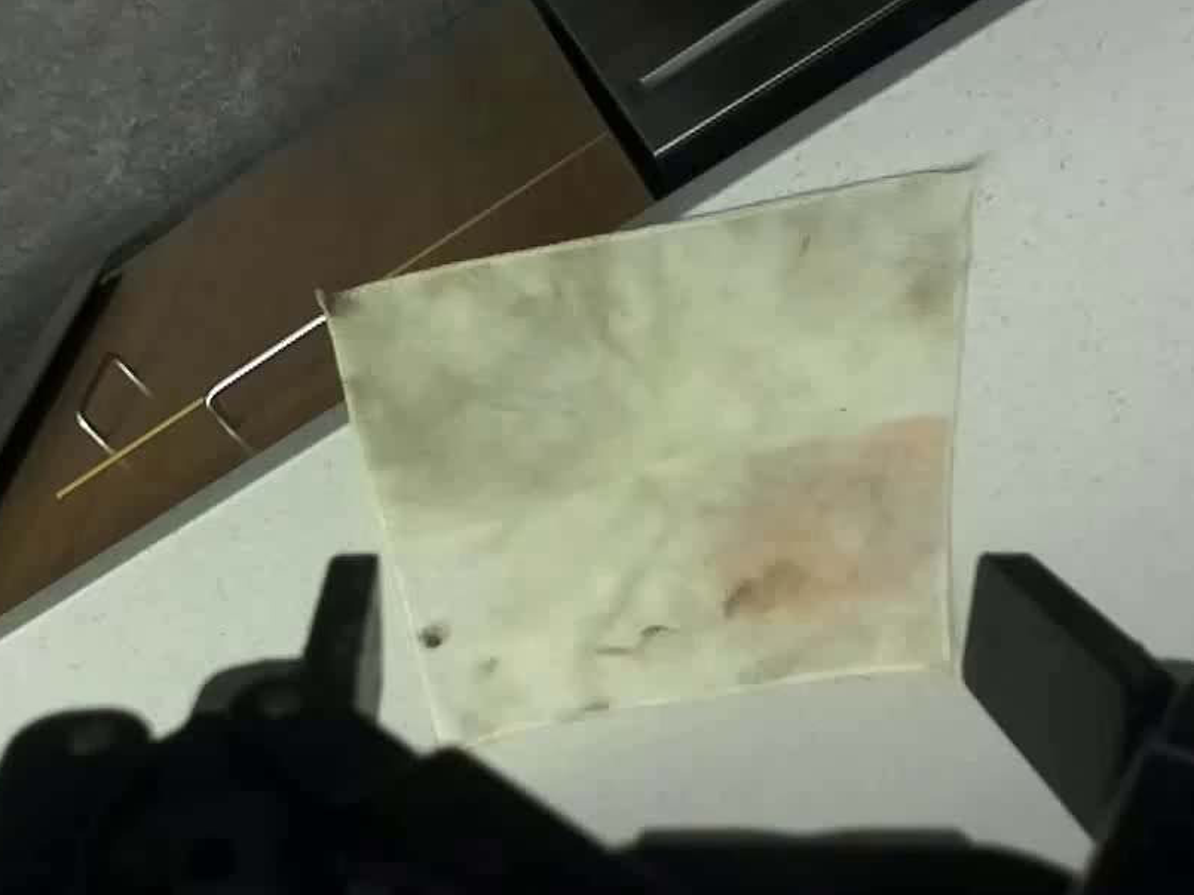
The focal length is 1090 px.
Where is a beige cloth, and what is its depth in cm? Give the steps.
Location: (655, 400)
Edge pixels: (383, 527), (951, 414)
Apparent size = √((951 − 383)² + (527 − 414)²) = 579 px
Actual size ≈ 28.9 cm
Depth = focal length × actual size ÷ apparent size = 1090 × 28.9 ÷ 579 = 54.4 cm
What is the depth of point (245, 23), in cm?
128.1
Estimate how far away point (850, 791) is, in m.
0.695
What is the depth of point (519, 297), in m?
0.497
